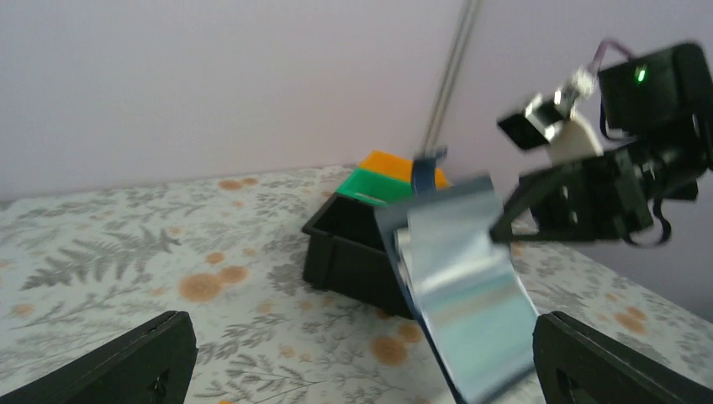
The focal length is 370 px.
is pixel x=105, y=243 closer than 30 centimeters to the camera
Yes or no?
No.
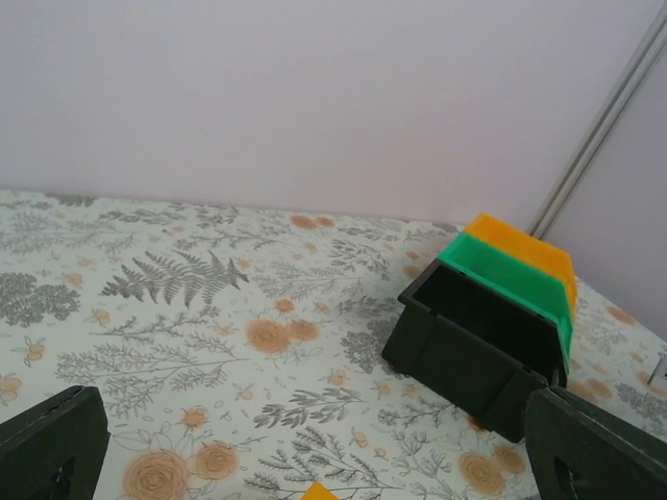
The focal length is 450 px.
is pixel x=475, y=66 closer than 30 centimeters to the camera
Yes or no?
No.
